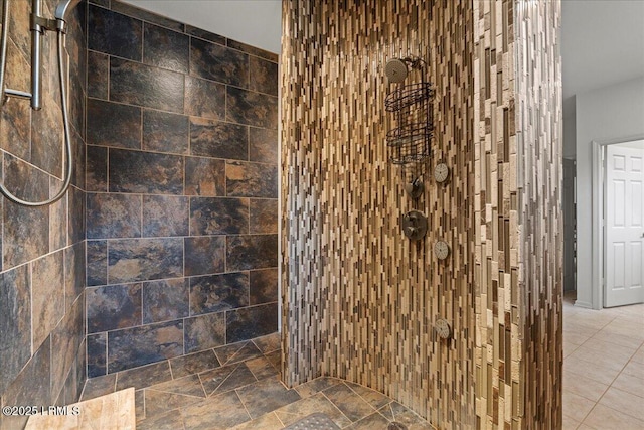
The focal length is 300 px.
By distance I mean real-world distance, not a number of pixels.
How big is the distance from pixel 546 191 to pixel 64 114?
172 centimetres

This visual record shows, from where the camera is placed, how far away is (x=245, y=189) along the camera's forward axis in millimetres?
2688

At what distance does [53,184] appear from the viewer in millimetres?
1381

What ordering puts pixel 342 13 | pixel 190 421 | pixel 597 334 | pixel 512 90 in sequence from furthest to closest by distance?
pixel 597 334, pixel 342 13, pixel 190 421, pixel 512 90

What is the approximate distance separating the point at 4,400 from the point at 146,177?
1691 mm

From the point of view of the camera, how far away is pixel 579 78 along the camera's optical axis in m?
3.46

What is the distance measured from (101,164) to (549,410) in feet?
9.32

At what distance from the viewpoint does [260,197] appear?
109 inches

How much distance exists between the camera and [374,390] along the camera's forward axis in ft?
6.33

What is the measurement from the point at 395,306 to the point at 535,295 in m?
0.87

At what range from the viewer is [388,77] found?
66.6 inches

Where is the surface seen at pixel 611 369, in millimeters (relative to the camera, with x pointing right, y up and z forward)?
(2235, -1190, 2318)

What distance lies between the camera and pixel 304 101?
2049mm

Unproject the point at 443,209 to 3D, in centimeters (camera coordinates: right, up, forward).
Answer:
(62, 3, 154)

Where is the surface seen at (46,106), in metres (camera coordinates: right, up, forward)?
(-1.18, 0.47, 1.29)

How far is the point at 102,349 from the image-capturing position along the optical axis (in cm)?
216

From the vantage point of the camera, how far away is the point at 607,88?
3648mm

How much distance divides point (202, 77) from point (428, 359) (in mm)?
2629

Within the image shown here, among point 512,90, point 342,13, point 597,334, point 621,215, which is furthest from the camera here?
point 621,215

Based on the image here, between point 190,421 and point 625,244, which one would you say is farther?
point 625,244

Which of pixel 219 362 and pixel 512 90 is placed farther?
pixel 219 362

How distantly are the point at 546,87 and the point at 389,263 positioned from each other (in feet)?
3.71

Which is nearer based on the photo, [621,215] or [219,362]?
[219,362]
